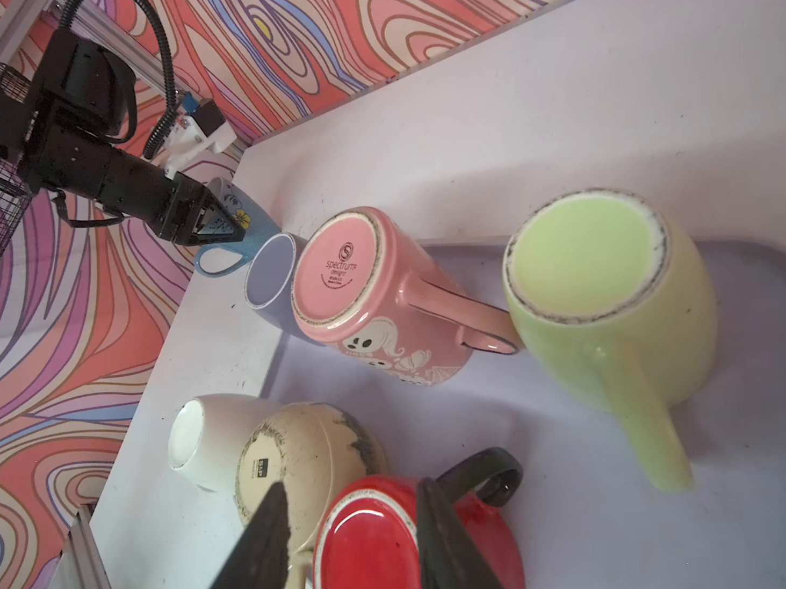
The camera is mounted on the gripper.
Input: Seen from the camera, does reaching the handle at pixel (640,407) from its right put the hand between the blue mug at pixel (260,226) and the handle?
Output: no
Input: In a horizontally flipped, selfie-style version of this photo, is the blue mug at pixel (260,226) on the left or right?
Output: right
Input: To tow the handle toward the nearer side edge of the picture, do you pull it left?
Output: no
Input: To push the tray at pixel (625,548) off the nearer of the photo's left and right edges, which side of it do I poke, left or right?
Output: left
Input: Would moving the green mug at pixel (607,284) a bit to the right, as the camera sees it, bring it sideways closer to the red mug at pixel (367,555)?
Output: no
